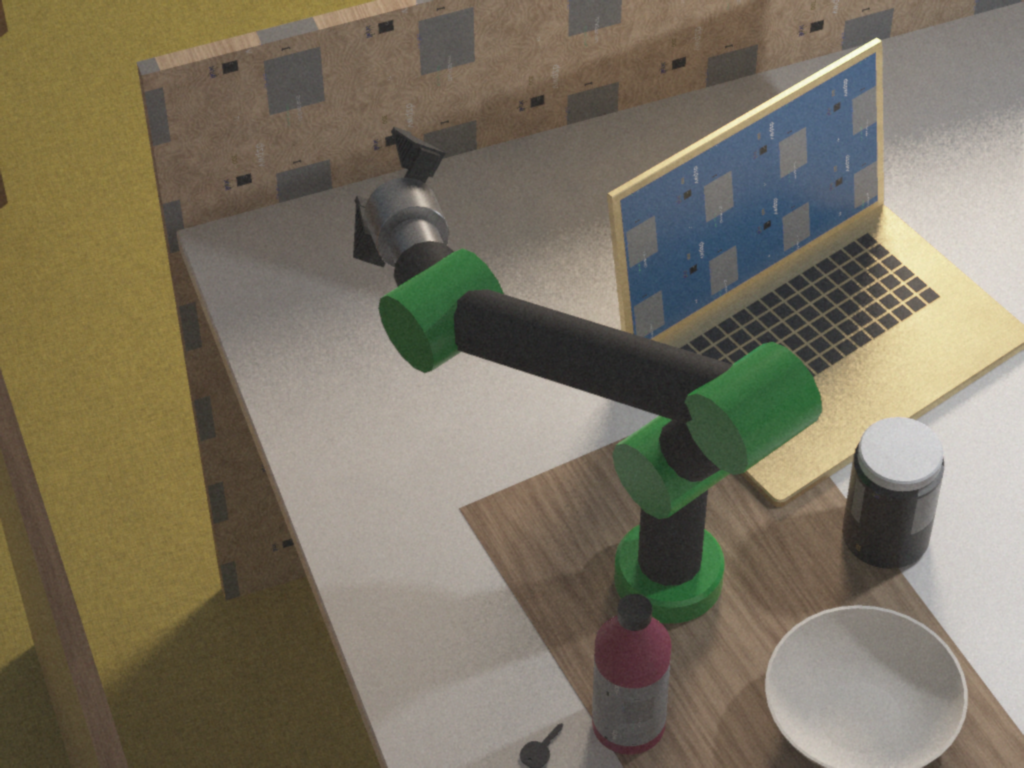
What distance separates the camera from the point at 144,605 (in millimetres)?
3345

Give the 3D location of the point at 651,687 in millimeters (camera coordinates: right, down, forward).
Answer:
(122, 266, 2323)

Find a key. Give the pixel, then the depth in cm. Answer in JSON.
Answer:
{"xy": [538, 750], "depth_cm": 240.5}

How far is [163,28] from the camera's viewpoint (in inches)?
157.50

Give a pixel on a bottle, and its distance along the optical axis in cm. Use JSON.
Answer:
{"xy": [631, 678], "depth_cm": 230.5}

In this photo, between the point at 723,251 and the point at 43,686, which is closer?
the point at 723,251

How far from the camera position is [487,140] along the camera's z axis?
9.438ft

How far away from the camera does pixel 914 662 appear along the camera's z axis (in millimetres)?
2439

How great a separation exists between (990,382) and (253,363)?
74.7 cm

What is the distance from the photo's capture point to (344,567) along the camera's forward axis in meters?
2.54

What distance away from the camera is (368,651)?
247.7 cm

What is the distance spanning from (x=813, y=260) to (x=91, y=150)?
1.44m

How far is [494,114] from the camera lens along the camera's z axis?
285.0cm

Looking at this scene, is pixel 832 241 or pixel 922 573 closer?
pixel 922 573

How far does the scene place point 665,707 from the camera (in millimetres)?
2382

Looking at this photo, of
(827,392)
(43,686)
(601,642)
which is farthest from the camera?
(43,686)

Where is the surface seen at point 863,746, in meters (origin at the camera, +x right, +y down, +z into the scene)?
(0.319, 0.329, 2.404)

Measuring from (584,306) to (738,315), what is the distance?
0.524 feet

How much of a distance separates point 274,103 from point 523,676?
2.192ft
